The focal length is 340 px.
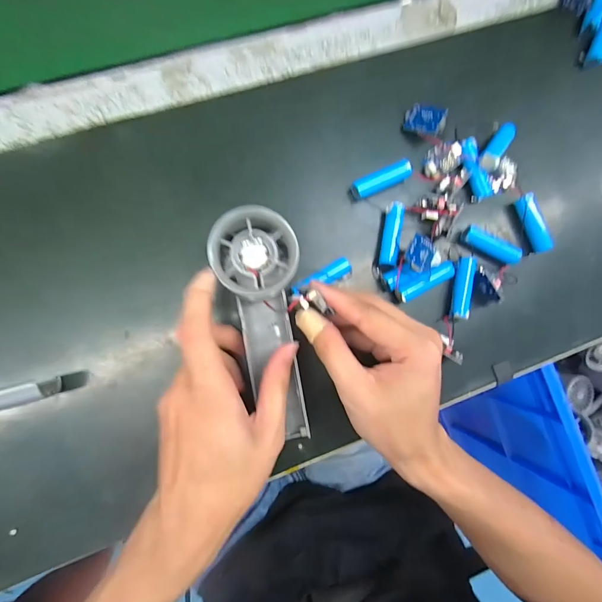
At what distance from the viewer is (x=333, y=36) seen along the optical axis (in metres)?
0.297

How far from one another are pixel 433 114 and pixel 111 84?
26.2cm

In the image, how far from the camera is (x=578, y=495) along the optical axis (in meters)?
0.435

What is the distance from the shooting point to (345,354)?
0.726 feet

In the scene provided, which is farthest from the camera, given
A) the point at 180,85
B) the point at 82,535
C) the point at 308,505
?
the point at 308,505

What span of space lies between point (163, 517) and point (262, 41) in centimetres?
35.9

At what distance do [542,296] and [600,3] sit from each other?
0.902ft

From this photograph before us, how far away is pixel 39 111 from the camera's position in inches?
10.45

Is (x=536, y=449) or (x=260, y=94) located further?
(x=536, y=449)

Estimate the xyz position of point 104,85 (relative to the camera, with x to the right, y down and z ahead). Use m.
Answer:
(-0.157, -0.172, 0.274)

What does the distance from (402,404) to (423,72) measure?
0.288 meters

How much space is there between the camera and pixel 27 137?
10.34 inches

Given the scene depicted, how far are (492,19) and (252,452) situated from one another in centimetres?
41.6

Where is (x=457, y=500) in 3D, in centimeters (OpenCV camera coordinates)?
(10.8, 13.8, 23.7)

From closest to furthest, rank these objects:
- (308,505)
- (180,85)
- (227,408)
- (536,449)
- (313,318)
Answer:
(227,408) < (313,318) < (180,85) < (308,505) < (536,449)

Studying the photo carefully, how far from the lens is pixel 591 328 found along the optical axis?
0.299m

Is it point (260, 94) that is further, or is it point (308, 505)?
point (308, 505)

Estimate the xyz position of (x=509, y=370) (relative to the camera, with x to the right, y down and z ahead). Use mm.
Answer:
(177, 59, 292)

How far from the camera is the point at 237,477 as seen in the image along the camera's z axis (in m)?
0.199

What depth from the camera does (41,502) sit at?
0.252 meters

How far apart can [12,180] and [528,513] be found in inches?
18.32

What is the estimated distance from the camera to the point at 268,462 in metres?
0.211
